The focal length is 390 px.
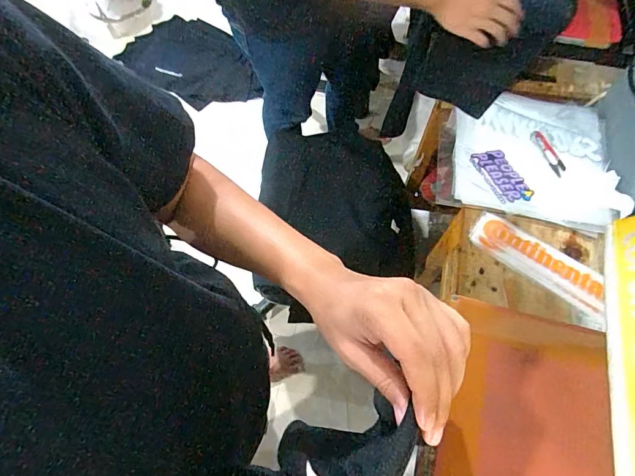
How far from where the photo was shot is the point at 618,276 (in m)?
0.30

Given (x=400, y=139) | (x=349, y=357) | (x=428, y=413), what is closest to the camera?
(x=428, y=413)

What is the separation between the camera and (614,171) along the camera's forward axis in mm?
765

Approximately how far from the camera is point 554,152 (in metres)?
0.82

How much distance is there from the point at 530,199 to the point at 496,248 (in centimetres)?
13.2

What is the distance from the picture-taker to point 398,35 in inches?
72.26

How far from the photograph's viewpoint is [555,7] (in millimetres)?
1002

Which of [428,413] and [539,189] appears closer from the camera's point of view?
[428,413]

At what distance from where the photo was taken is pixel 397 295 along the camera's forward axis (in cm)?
23.8

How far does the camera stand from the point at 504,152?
2.658 feet

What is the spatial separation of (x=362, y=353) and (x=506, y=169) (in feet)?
2.24

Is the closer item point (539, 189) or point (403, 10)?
point (539, 189)

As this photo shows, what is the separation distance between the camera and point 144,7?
2352 mm

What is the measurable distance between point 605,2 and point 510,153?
1.613ft

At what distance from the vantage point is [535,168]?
0.80m

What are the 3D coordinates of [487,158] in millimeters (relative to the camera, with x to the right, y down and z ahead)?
(348, -162, 805)

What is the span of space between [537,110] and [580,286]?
1.339 ft

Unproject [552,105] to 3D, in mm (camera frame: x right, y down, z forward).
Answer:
(528, -297, 881)

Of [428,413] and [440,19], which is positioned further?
[440,19]

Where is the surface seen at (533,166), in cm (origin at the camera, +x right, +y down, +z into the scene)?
(44.3, -14.6, 80.7)

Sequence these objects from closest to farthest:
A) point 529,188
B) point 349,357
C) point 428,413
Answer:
point 428,413 → point 349,357 → point 529,188

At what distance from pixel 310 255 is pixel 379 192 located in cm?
110.1

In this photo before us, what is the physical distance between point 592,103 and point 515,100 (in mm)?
179
